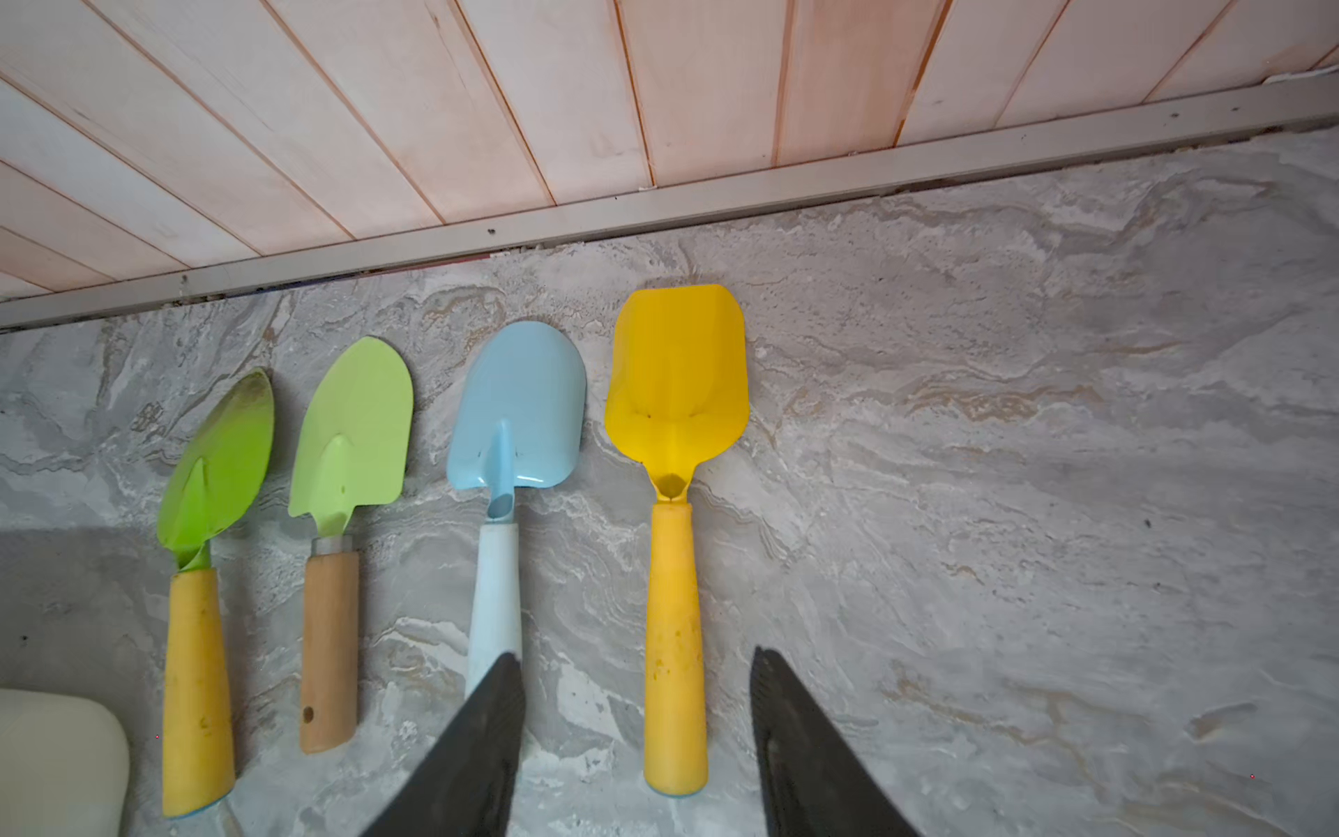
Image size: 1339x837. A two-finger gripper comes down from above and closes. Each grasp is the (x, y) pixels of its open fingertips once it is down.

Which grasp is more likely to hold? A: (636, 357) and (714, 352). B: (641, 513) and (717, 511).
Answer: B

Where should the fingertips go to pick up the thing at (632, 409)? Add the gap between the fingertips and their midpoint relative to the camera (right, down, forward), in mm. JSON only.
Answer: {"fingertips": [[635, 509], [719, 508]], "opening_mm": 38, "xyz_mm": [15, 40, 211]}

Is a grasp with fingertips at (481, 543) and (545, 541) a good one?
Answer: Yes

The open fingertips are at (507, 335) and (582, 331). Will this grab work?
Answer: No

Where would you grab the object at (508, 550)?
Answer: [[439, 482], [603, 475]]

